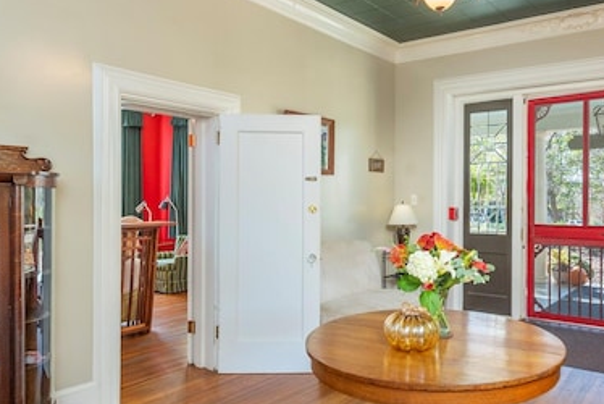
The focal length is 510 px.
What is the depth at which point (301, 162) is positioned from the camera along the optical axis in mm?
3848

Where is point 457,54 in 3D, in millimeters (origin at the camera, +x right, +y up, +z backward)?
(1651, 1559, -5149)

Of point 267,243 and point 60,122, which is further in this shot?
point 267,243

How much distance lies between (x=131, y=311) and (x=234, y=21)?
9.54 feet

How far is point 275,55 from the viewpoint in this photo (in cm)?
427

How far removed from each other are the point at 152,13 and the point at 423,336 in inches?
108

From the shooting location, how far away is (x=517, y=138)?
16.1ft

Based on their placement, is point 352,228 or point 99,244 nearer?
point 99,244

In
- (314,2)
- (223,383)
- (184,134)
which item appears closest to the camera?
(223,383)

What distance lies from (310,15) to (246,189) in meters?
1.74

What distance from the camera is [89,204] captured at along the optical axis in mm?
3224

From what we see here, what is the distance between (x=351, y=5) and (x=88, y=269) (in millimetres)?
3001

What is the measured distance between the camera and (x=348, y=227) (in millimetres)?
5020

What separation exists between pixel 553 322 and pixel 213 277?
338 centimetres

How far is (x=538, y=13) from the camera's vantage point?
443 cm

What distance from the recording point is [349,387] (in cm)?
168

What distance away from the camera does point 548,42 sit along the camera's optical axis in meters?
4.54

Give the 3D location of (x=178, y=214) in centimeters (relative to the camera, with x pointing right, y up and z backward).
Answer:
(-190, -19, -847)

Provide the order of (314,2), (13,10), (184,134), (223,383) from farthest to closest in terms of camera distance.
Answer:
(184,134) > (314,2) > (223,383) > (13,10)

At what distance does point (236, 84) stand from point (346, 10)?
4.53ft

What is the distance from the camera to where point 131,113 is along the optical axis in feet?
27.8

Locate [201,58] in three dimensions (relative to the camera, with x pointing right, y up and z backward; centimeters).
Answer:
(-69, 101, -374)

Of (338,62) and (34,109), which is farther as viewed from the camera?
(338,62)
